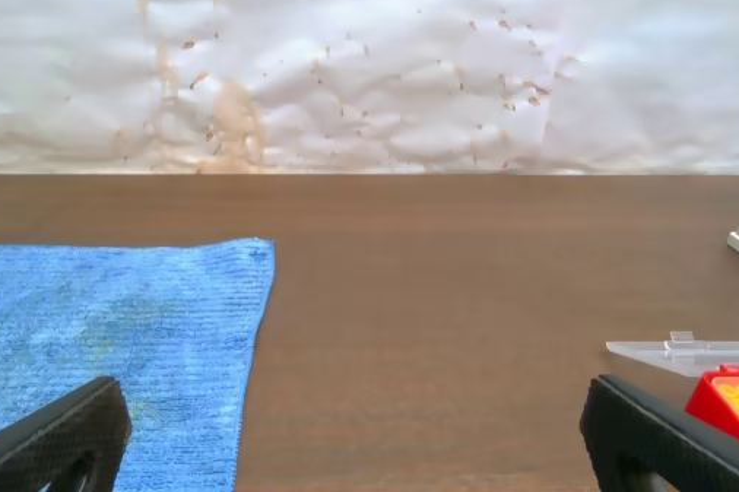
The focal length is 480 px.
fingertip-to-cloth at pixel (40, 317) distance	14.2 inches.
